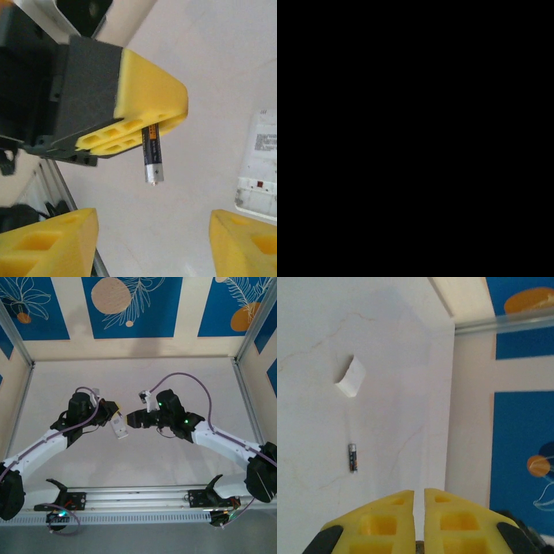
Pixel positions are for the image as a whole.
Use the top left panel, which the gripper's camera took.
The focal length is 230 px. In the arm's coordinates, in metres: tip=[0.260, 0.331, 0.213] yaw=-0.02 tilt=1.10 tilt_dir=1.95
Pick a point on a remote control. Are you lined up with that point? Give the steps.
Remote control: at (268, 164)
Going straight down, the gripper lands at: (272, 245)
Error right in the image: about 0.018 m
Error up in the image: about 0.080 m
Image right, in the arm's axes = (cos(yaw), sin(yaw)) = (cos(-0.02), sin(-0.02)) = (1.000, -0.020)
Image up, in the arm's axes = (-sin(yaw), cos(yaw)) = (0.020, 1.000)
Move = error right * image right + error up * image up = 0.018 * (1.000, -0.020) + 0.080 * (0.020, 1.000) = (0.020, 0.080) m
Target = tip + move = (0.260, 0.331) + (0.020, 0.080) = (0.280, 0.411) m
Distance to move = sqrt(0.020^2 + 0.080^2) = 0.082 m
Lined up (within 0.02 m)? 0.082 >= 0.02, so no
